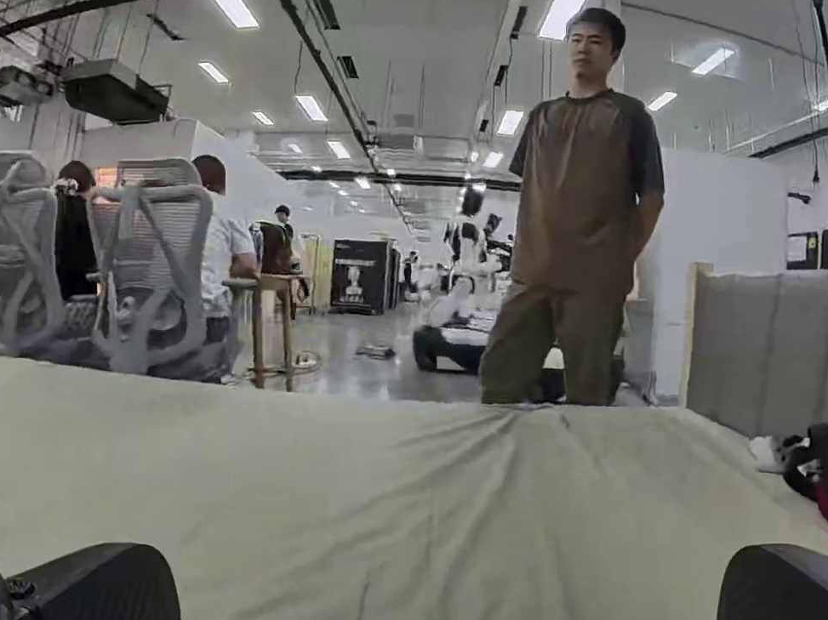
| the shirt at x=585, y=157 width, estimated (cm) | 43 |
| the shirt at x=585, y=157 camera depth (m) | 1.32 |
